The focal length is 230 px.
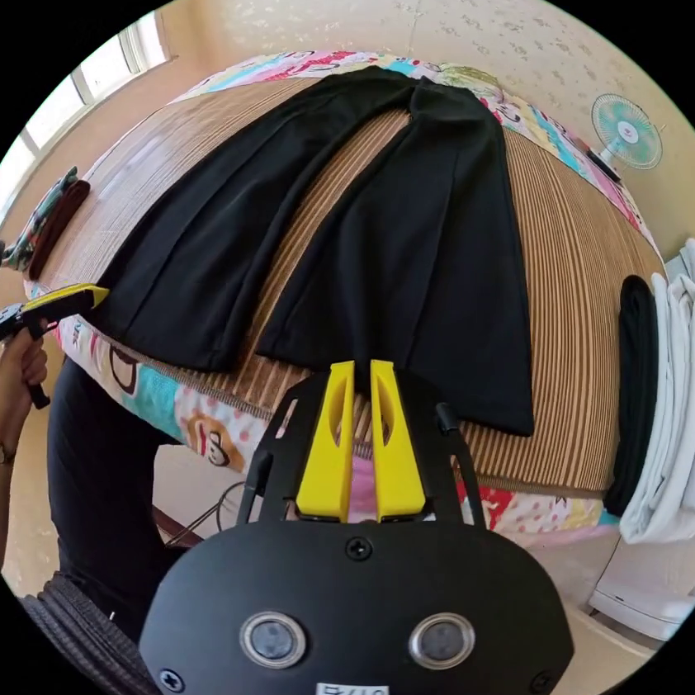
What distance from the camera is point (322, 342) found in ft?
0.589

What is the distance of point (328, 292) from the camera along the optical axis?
7.54 inches

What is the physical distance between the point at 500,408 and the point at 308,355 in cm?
16.7

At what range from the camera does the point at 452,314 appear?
18.8cm

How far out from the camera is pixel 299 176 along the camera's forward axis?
242 mm

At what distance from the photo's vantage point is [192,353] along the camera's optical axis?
182 millimetres

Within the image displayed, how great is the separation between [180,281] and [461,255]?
285 millimetres

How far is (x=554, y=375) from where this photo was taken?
186mm

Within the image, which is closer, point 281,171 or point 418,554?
point 418,554

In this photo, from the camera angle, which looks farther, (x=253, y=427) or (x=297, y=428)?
(x=253, y=427)

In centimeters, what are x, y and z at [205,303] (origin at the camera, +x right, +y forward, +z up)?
(-13.2, 19.2, 4.3)

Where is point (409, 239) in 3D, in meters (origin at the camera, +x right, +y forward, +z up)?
(0.058, 0.205, 0.104)

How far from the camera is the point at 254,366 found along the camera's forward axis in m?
0.185

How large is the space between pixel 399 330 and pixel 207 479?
3.188 feet

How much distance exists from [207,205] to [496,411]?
383mm

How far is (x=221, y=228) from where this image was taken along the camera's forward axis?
214mm

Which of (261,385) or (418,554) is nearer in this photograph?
(418,554)
